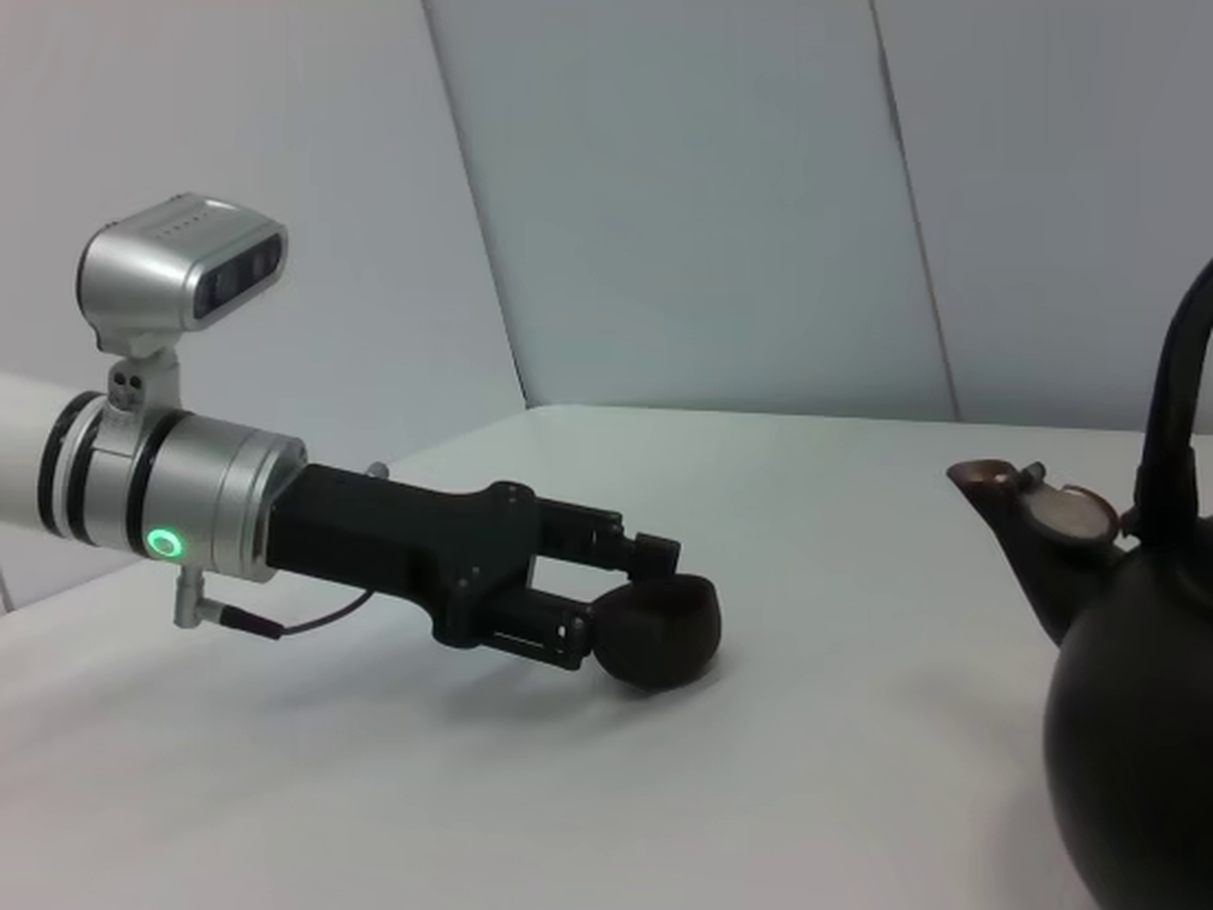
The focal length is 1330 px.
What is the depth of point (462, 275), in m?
1.00
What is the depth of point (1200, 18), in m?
0.57
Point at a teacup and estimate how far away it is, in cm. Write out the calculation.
Location: (664, 627)
Edge pixels: (592, 644), (718, 624)
Size in pixels = sqrt((718 - 592)^2 + (644 - 624)^2) = 128 px
True size: about 4.7 cm
Depth = focal length * true size / size in pixels = 1330 * 4.7 / 128 = 48.8 cm
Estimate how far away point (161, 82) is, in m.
0.86
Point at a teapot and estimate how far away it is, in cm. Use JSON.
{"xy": [1156, 770], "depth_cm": 25.4}
